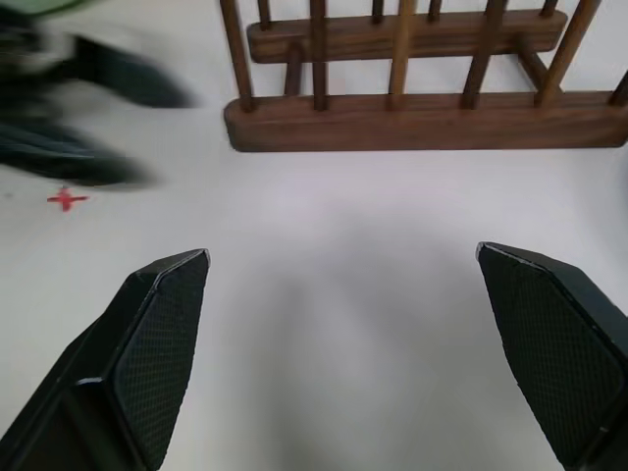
**Question:** what depth is the point at (148, 310) at
a: 0.067 m
b: 0.040 m
**Answer:** a

**Question:** Tell me how far into the scene the point at (514, 269) sits, measured from the camera.
a: 0.085 m
b: 0.316 m
c: 0.164 m
d: 0.609 m
**Answer:** a

**Question:** quick check: the point at (235, 103) or the point at (437, 54) closer to cam?
a: the point at (235, 103)
b: the point at (437, 54)
**Answer:** a

**Question:** How far is the point at (347, 152) from where the picture was taken?
a: 0.322 m
b: 0.205 m
**Answer:** b

**Question:** Camera distance of the point at (386, 309)?
a: 0.499 m
b: 0.923 m
c: 0.269 m
d: 0.145 m
**Answer:** d

**Question:** What is the distance between the camera and the point at (221, 151)?
a: 0.142 m
b: 0.211 m
**Answer:** b

